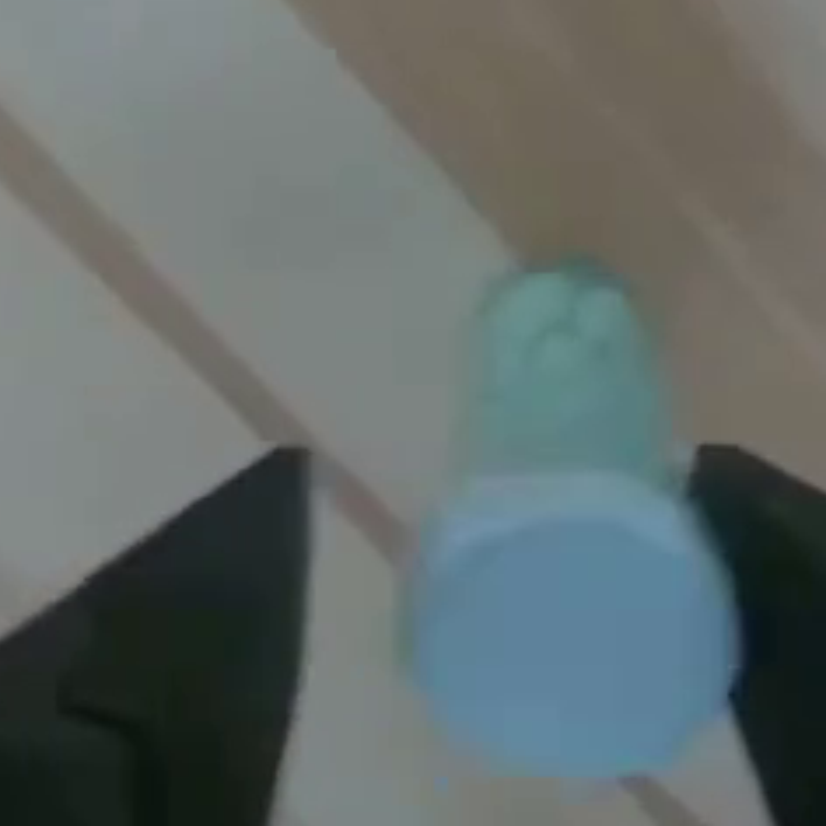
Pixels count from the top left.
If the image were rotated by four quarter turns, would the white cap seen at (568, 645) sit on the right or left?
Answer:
right
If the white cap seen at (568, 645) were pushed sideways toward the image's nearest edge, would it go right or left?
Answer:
right
